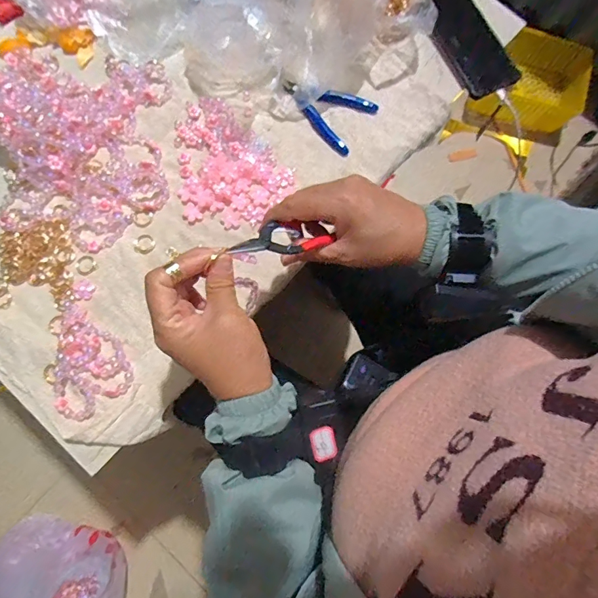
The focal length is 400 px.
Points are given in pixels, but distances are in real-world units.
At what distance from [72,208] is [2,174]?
0.338ft

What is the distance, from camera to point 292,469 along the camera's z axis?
0.307 metres

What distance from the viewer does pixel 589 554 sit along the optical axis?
5.64 inches

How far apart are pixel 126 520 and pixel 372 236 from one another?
3.030 feet

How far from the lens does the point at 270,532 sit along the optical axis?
0.289 m

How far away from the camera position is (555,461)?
0.184m

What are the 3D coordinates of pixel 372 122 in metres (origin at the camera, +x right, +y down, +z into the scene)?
(0.094, -0.227, 0.513)

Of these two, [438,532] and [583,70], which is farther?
[583,70]

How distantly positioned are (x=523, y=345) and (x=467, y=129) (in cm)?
100.9

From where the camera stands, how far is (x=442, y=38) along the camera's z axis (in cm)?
52.3

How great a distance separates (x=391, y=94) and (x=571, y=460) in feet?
1.590

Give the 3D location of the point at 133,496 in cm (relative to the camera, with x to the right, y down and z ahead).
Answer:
(-38.9, 46.5, 93.7)

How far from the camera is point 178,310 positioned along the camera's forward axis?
11.73 inches

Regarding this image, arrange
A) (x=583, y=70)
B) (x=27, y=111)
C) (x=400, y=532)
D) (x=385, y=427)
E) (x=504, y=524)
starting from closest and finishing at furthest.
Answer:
(x=504, y=524), (x=400, y=532), (x=385, y=427), (x=27, y=111), (x=583, y=70)

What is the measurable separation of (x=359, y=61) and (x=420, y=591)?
55.8cm

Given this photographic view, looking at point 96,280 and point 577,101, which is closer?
point 96,280

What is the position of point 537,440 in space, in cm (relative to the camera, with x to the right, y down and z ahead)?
(12.1, 7.2, 20.2)

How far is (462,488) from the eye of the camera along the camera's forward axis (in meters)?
0.213

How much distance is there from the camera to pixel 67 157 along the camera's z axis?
18.29 inches

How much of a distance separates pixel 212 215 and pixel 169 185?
0.064 metres

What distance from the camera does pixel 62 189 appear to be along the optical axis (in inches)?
18.54

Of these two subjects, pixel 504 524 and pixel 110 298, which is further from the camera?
pixel 110 298

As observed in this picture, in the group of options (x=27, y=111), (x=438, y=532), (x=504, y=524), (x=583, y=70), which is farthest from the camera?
(x=583, y=70)
